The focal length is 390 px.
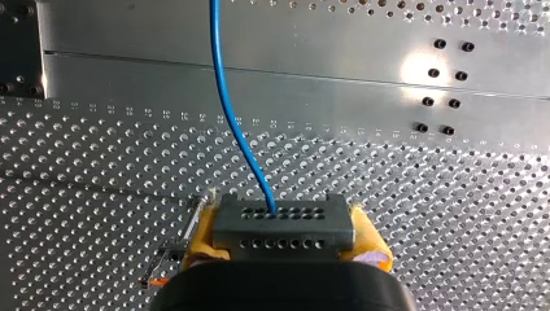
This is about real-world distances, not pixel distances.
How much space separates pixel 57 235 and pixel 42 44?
22.4 centimetres

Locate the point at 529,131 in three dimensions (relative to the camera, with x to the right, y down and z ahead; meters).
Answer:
(0.287, -0.040, 0.444)

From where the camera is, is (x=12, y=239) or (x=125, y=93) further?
(x=12, y=239)

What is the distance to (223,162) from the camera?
17.82 inches

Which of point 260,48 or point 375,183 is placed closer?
point 260,48

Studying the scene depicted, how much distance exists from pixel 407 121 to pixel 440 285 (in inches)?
8.86

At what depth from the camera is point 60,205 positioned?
46.7cm

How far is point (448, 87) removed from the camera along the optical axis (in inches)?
16.87

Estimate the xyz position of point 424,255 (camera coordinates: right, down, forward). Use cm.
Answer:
(18.6, 11.3, 49.3)

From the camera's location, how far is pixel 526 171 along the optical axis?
45.9 cm

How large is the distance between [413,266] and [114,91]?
413mm

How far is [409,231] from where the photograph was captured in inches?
18.98

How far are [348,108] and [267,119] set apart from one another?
0.09 meters

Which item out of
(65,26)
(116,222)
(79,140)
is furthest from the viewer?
(116,222)

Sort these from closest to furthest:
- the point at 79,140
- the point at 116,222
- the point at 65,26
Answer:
1. the point at 65,26
2. the point at 79,140
3. the point at 116,222

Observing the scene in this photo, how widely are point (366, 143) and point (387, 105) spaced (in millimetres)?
48

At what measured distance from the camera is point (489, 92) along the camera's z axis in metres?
0.43

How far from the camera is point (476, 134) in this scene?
0.45 m

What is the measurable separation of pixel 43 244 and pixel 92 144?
14.9cm

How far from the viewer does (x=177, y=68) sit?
420 mm

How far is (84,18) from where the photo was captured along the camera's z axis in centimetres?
40.4

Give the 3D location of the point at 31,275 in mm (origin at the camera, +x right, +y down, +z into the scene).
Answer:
(-311, 138, 497)

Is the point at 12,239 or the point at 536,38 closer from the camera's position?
the point at 536,38
